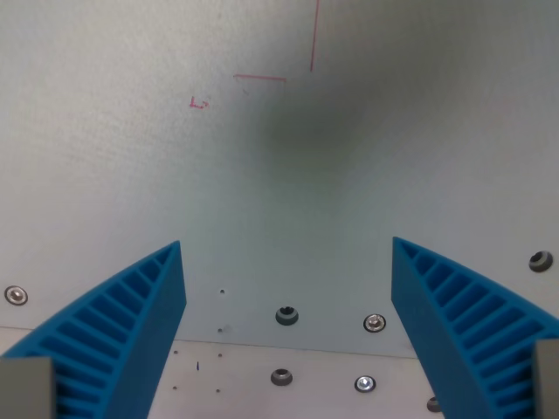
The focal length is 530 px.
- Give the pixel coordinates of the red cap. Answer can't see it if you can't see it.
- can't see it
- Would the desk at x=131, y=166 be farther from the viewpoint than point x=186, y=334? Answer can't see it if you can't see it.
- nope
